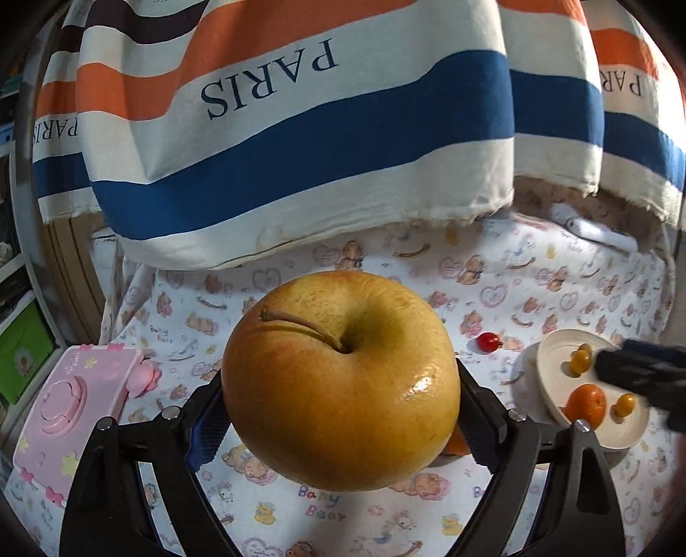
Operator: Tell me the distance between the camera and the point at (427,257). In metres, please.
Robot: Its depth is about 0.262m.
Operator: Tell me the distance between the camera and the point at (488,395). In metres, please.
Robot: Its depth is about 0.077m.
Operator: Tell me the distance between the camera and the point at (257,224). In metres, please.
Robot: Its depth is about 0.210m.
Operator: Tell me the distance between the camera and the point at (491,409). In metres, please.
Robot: Its depth is about 0.070m.
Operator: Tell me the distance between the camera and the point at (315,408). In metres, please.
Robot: Its depth is about 0.063m.
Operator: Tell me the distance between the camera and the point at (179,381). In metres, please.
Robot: Its depth is about 0.245m.
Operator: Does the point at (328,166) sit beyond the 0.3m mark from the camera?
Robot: no
